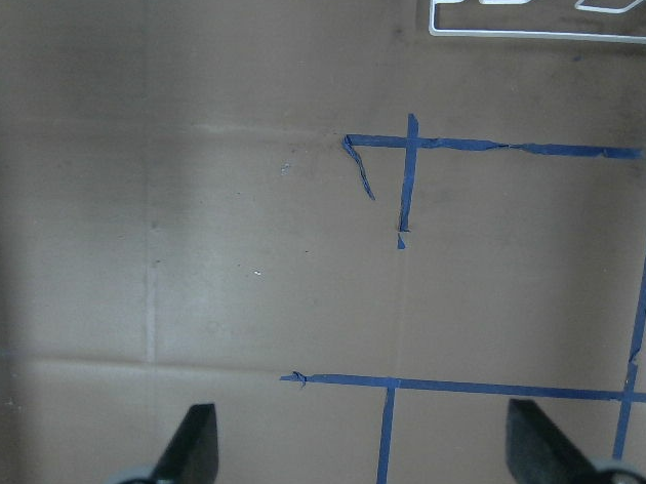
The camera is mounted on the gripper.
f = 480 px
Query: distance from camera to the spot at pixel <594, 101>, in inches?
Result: 17.2in.
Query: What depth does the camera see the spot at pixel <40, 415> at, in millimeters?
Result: Around 507mm.
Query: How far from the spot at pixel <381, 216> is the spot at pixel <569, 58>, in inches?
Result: It comes to 8.8in.
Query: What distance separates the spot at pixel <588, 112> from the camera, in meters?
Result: 0.440m.
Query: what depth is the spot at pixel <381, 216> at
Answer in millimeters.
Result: The camera is 461mm from the spot at pixel <381, 216>.
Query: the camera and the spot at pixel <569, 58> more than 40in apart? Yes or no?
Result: no
